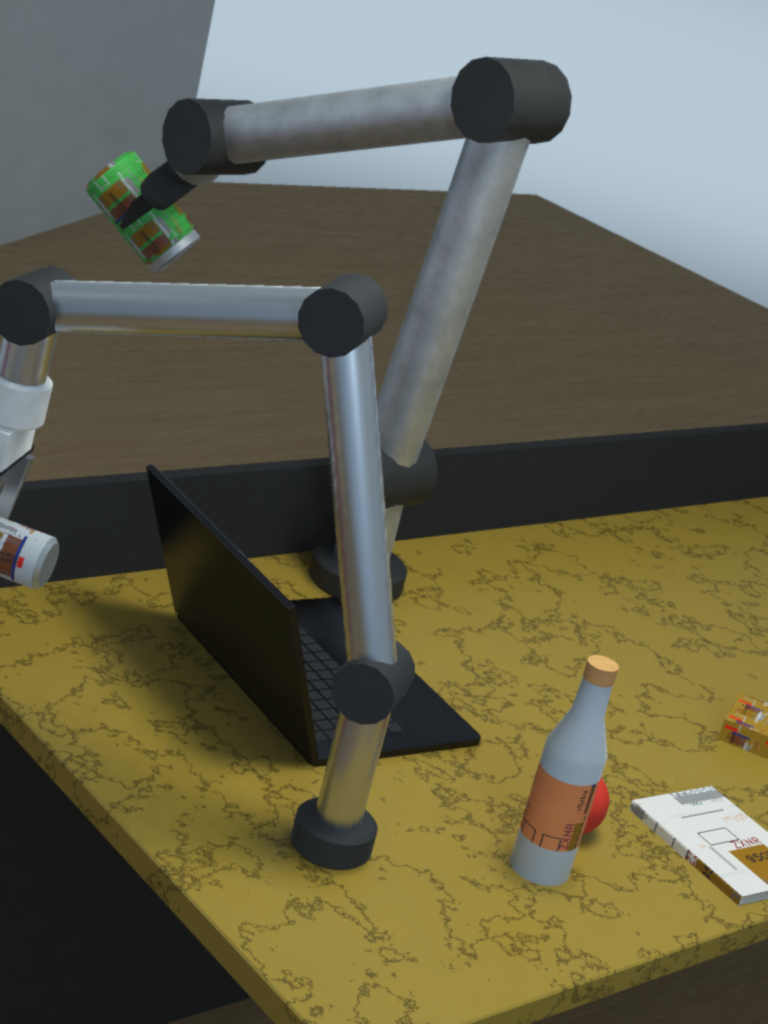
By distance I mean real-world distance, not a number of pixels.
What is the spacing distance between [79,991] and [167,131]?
3.703 ft

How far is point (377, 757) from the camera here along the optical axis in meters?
1.730

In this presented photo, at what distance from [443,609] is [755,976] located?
1.124 meters

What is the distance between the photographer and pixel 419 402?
7.183 ft

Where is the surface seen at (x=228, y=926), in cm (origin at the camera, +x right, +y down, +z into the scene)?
(-13.6, 36.1, 163.3)

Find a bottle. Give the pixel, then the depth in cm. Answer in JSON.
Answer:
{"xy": [566, 782], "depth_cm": 176.2}

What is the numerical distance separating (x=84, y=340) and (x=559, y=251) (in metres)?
2.672

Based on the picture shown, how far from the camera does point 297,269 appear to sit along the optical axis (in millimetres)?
6202

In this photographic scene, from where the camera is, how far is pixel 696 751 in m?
2.131

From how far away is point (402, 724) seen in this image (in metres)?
2.006

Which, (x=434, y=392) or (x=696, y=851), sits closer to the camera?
(x=696, y=851)

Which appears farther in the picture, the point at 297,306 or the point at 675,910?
the point at 675,910

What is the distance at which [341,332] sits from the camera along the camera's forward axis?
1.579 meters

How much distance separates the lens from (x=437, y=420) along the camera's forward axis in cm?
517.1

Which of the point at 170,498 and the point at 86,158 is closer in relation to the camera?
the point at 170,498

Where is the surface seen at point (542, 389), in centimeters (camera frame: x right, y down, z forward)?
(47.7, -36.9, 563.6)

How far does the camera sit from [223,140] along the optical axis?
7.378ft

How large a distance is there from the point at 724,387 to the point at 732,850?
4301mm

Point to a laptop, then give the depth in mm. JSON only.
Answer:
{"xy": [271, 641], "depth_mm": 1870}
